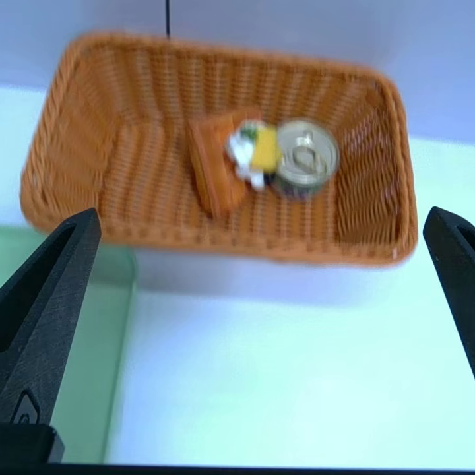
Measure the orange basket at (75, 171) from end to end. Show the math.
Actual span ≈ 29.9 cm
Edges: (37, 127), (413, 178)
Span in the image = √((413 - 37)² + (178 - 127)²) = 379 px
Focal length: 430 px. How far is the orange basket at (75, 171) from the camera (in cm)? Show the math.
Depth = focal length × actual span / span in the image = 430 × 29.9 / 379 = 33.9 cm
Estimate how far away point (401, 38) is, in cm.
36.7
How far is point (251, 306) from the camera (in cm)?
37.6
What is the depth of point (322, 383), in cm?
35.4
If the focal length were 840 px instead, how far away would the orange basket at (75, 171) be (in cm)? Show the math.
Depth = focal length × actual span / span in the image = 840 × 29.9 / 379 = 66.3 cm
